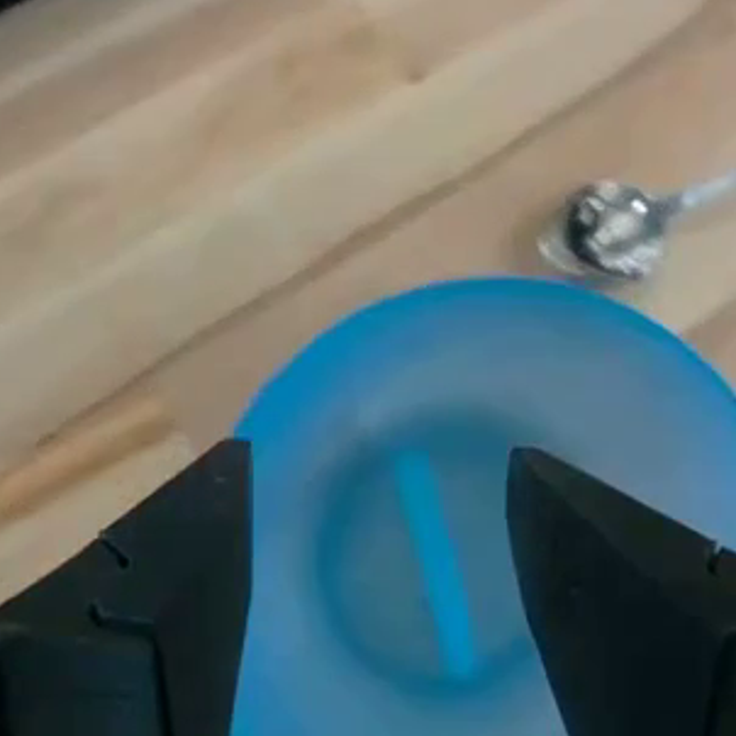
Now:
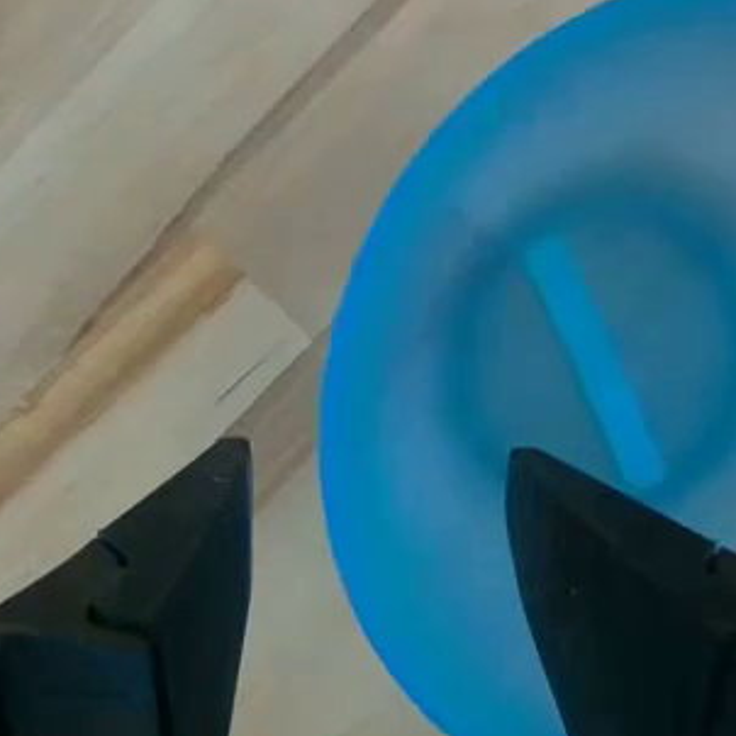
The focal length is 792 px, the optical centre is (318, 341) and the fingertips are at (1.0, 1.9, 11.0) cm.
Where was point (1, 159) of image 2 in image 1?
[28, 302]
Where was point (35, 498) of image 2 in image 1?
out of view
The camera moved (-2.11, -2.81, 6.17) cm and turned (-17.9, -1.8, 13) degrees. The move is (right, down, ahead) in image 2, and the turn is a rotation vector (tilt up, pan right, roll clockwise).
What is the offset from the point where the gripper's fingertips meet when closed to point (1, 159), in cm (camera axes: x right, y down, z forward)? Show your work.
Same point in image 1: (28, 302)
Lens distortion: small
With the camera's turn undone = (28, 302) rotated by (17.9, 1.8, -13) degrees = (11, 115)
Parallax in y = 115 - 159 = -44 px
Pixels from centre = 115 - 341 = -226 px
Depth = (focal length * move down - pixels from centre * move ahead) / parallax = (792 * (-2.81) - (-226) * 6.17) / (-44) = (-2225.52 - (-1394.42)) / (-44) = -831.1 / (-44) = 18.9 cm
Right of the camera = (x - centre x) * depth / focal length = (1 - 318) * 18.9 / 792 = -7.6 cm
Down from the camera = (y - centre y) * depth / focal length = (159 - 341) * 18.9 / 792 = -4.3 cm
From the fingertips = (right, down, depth) - fingertips = (-7.6, -4.3, 18.9) - (1.0, 1.9, 11.0) = (-8.6, -6.2, 7.9) cm
If I closed now, would that point be between the fingertips? no
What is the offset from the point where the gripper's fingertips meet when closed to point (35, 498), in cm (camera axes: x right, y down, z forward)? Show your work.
Same point in image 1: out of view, so can't triangulate
Depth: about 21.0 cm
Right of the camera = (x - centre x) * depth / focal length = (35 - 318) * 21.0 / 792 = -7.5 cm
Down from the camera = (y - centre y) * depth / focal length = (498 - 341) * 21.0 / 792 = 4.2 cm
From the fingertips = (right, down, depth) - fingertips = (-7.5, 4.2, 21.0) - (1.0, 1.9, 11.0) = (-8.5, 2.3, 10.0) cm
If I closed now, would that point be between the fingertips? no
